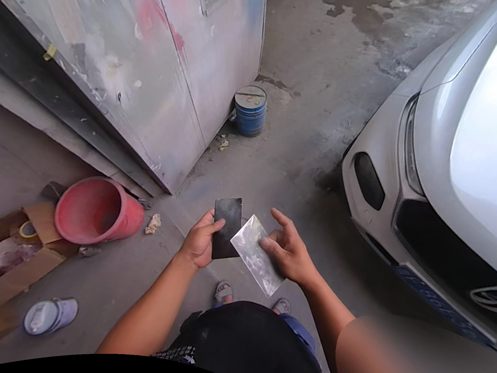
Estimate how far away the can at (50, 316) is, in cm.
112.5
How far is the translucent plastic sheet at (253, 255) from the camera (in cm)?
40.3
